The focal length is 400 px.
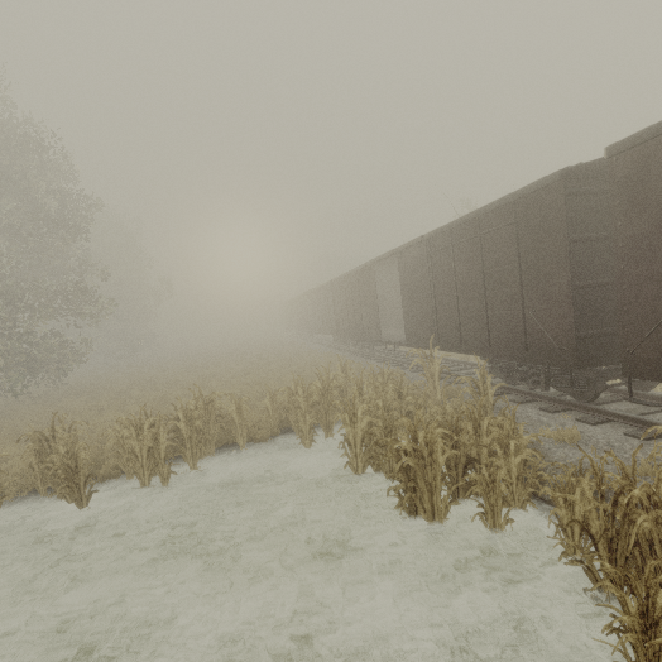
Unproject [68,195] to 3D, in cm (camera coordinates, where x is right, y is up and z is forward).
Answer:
(-1409, 727, 2163)

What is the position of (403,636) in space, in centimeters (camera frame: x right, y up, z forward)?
(84, -355, 463)

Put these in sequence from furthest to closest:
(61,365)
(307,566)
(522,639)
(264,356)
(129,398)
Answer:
(264,356) > (61,365) > (129,398) > (307,566) > (522,639)

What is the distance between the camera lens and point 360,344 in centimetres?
2352

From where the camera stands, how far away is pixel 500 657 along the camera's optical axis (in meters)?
4.22

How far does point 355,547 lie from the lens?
6.41 m

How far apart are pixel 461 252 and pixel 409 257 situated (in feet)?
10.7

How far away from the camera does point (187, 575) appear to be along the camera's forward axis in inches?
242

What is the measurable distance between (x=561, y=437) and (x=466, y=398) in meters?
3.87

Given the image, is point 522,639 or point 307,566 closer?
point 522,639

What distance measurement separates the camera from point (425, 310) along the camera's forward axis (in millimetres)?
13417

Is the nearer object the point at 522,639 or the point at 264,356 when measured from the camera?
the point at 522,639

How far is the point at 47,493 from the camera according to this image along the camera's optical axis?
29.7 feet

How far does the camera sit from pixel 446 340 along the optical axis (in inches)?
484

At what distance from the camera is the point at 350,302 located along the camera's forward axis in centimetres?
2232

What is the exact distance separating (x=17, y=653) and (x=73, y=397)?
1919cm

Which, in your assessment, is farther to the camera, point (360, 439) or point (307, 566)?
point (360, 439)

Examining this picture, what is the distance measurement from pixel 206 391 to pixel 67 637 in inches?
519

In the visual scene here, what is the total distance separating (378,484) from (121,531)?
200 inches

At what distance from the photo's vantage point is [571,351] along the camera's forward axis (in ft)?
25.2

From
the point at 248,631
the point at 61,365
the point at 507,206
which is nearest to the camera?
the point at 248,631

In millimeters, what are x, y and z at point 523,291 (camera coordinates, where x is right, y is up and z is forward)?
(4125, 840, 8766)

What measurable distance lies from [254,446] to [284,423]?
1.68 meters
